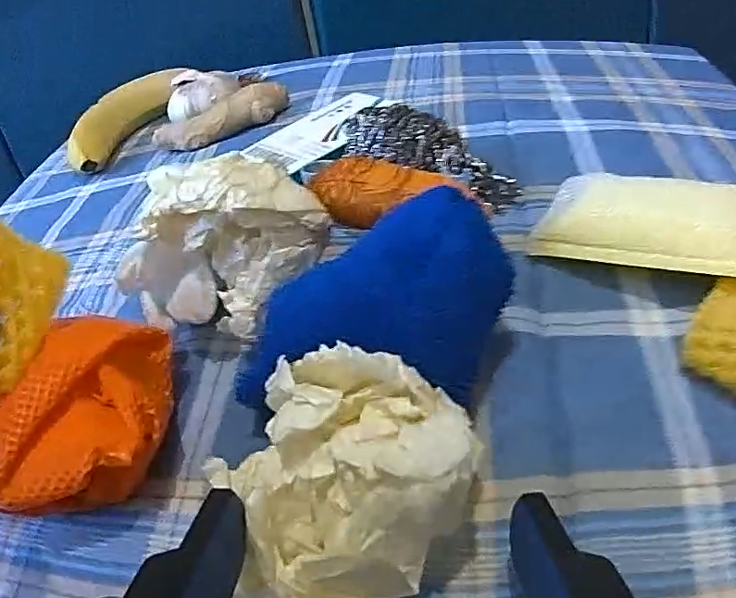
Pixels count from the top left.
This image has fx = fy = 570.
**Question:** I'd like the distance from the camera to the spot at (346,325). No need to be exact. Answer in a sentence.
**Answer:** The depth is 15 cm.

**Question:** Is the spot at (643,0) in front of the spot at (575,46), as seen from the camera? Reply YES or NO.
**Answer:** NO

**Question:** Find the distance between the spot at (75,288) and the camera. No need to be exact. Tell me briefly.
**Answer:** About 26 cm.

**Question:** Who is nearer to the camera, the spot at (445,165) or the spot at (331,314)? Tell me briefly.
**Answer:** The spot at (331,314).

